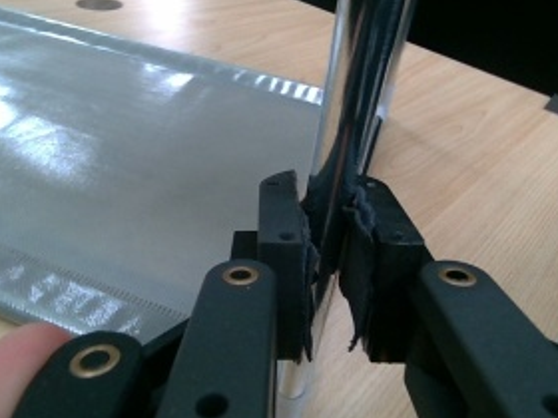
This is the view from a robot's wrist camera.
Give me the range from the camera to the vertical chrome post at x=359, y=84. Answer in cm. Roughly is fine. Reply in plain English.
Along the camera's viewing axis, the vertical chrome post at x=359, y=84 is 8cm out.

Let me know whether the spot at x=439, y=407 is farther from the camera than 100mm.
no

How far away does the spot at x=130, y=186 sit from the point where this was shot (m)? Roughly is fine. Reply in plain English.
The spot at x=130, y=186 lies at roughly 0.24m from the camera.

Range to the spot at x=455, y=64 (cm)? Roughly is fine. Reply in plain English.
The spot at x=455, y=64 appears at a camera distance of 47cm.

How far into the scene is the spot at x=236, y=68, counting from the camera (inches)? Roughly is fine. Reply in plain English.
The spot at x=236, y=68 is at a depth of 15in.

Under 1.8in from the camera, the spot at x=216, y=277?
no

